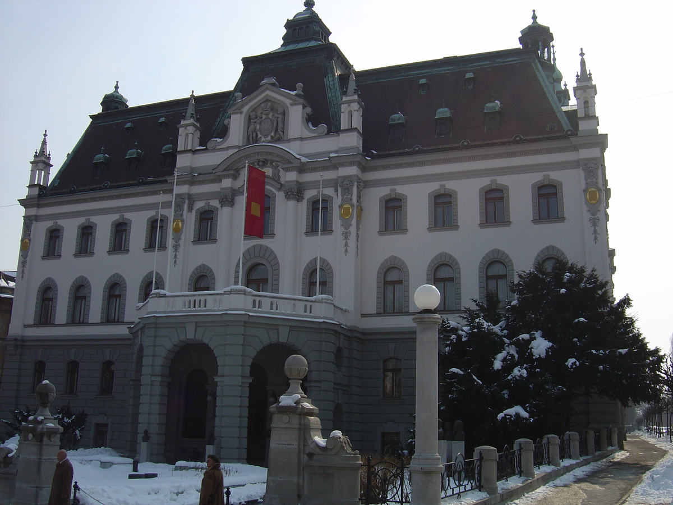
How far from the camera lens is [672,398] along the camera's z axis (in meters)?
62.5

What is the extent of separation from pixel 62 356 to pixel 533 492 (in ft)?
100

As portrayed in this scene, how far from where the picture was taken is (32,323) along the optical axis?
42031 mm

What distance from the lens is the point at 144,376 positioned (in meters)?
30.4

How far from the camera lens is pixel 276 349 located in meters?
33.2

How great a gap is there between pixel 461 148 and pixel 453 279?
657 centimetres

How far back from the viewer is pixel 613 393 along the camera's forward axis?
27.2 m

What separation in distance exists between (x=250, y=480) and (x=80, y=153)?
31.3 m

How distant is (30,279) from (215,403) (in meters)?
17.1

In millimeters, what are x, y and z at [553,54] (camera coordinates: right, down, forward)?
(16613, -15155, 53531)

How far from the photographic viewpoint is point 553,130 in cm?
3406

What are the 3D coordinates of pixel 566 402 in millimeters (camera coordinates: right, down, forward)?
(8836, 5736, 26875)

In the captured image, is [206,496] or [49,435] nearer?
[206,496]

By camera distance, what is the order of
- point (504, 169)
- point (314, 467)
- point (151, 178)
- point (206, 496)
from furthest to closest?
point (151, 178) > point (504, 169) > point (314, 467) > point (206, 496)

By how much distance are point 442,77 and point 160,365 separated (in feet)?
72.5

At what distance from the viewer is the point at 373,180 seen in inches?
1435

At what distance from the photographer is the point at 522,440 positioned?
64.6 ft

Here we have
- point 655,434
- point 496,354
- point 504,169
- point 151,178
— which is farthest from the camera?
point 655,434

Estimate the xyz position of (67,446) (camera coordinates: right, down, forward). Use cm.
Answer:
(-1448, 1047, 3772)

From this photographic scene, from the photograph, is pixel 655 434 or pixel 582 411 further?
pixel 655 434

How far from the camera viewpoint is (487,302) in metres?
29.8

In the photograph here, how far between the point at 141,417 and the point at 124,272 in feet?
40.9
